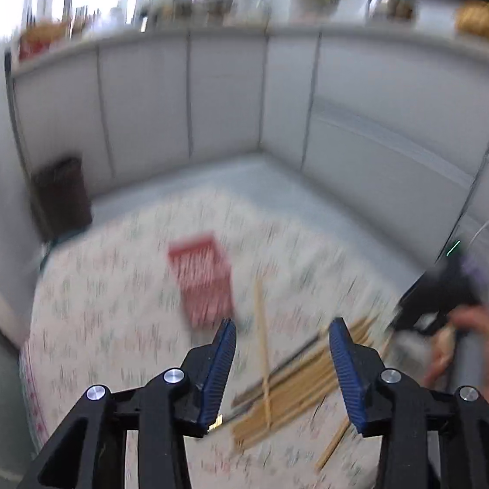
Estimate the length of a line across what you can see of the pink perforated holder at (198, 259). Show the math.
Actual size ≈ 6.5 cm
Opposite edges: (180, 288), (230, 272)
Size in pixels = √((230 - 180)² + (288 - 272)²) = 52 px
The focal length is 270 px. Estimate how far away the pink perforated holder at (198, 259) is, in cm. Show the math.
Distance = focal length × actual size / size in pixels = 270 × 6.5 / 52 = 33.8 cm
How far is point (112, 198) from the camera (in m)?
1.091
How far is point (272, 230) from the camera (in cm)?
55.6
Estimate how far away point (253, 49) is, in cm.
102.3
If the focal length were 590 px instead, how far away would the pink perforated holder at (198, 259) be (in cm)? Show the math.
Distance = focal length × actual size / size in pixels = 590 × 6.5 / 52 = 73.8 cm
